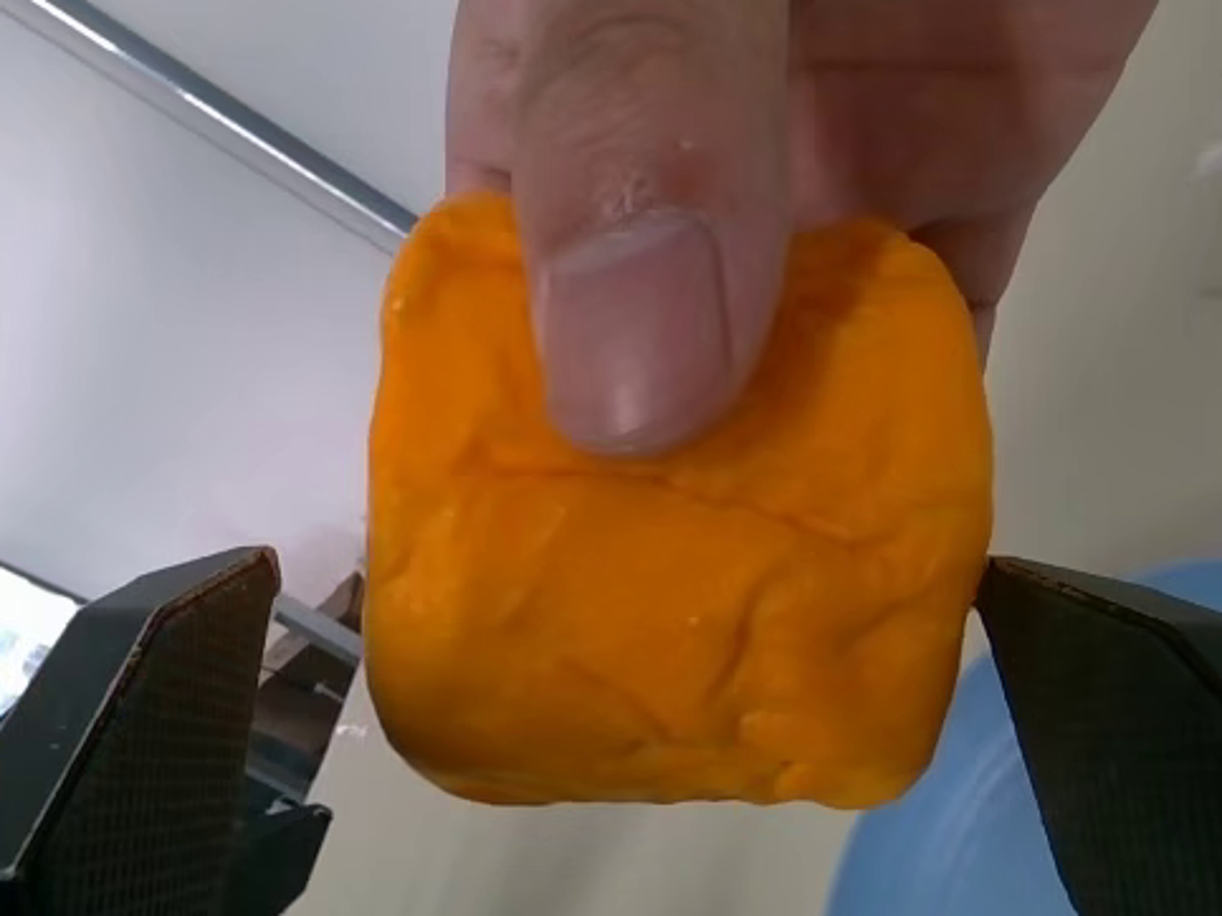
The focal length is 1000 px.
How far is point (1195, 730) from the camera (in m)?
0.069
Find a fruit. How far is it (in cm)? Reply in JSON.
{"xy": [679, 545], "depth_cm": 8.6}
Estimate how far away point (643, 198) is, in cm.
7.3
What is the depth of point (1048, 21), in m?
0.116
